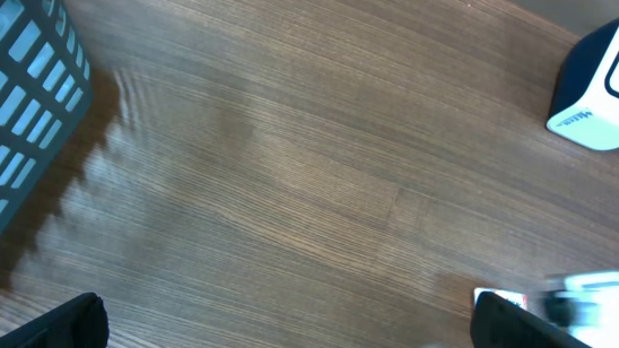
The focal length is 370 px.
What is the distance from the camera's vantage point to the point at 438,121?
0.415 m

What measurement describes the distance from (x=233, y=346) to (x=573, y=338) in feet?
1.006

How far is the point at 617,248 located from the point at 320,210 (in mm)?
349

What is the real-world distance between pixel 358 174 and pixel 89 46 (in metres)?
0.297

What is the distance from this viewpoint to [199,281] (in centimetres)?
32.9

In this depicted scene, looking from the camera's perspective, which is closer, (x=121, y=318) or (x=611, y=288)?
(x=611, y=288)

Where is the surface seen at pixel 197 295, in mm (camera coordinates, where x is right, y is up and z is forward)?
(-103, -111, 326)

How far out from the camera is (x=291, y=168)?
0.369 metres

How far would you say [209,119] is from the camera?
0.361 meters

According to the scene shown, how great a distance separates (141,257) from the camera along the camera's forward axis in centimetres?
32.2

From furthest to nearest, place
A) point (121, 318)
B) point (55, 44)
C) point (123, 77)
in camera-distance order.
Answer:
point (123, 77) → point (121, 318) → point (55, 44)

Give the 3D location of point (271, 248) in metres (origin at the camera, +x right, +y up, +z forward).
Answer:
(-0.037, -0.071, 0.349)

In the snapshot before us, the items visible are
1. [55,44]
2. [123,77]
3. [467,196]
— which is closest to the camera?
[55,44]

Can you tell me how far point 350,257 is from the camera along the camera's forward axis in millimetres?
363

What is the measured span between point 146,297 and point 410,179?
0.284 metres

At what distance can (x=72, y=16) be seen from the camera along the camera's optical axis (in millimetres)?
352

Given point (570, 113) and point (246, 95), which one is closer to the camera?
point (246, 95)

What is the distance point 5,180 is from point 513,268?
1.540 feet

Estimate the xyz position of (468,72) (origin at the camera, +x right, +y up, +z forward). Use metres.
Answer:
(0.183, 0.117, 0.436)

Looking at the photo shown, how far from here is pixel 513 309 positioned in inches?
3.19

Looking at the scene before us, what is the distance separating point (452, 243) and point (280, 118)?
0.726ft

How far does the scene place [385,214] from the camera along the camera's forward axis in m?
0.380
